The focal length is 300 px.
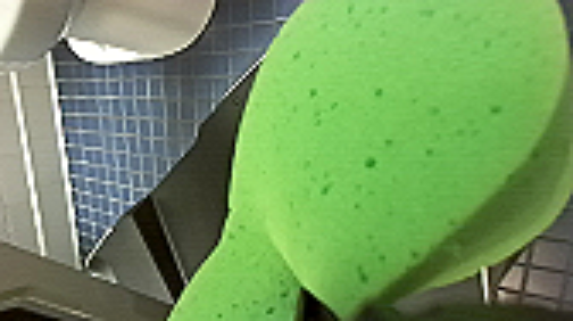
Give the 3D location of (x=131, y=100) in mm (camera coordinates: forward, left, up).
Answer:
(805, 398, 169)

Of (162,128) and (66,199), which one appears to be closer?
(162,128)

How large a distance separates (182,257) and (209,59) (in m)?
0.423

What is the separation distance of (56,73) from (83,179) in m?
0.346

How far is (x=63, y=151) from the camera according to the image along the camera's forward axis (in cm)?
100.0

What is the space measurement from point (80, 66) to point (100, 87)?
0.339 ft

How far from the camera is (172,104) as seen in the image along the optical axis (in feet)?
2.425

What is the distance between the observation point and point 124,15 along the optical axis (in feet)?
1.748

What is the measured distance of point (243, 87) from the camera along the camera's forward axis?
34.3 cm

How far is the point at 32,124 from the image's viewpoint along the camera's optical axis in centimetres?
92.8

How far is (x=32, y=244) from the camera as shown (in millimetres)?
976

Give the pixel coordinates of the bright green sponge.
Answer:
(383, 145)

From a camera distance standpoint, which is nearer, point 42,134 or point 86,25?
point 86,25

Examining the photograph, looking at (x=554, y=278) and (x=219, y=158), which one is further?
(x=554, y=278)

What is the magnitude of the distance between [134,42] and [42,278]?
1.711 feet

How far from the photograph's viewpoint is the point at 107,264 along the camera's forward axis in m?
0.530

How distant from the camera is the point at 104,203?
0.959 m

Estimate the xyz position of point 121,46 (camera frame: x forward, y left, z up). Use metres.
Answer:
(0.623, 0.330, 0.246)
